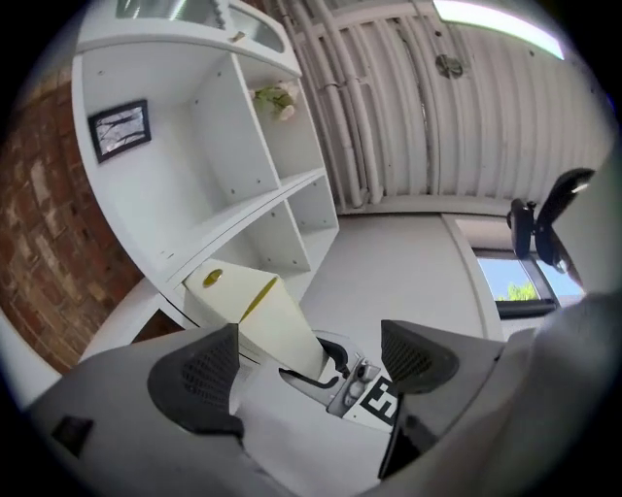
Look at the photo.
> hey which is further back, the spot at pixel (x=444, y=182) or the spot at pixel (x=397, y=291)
the spot at pixel (x=444, y=182)
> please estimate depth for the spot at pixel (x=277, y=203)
~0.358 m
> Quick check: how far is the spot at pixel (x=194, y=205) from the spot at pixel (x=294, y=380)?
~0.519 m
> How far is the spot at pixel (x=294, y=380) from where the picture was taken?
~0.197 m
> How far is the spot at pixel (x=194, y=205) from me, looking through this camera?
~0.376 m
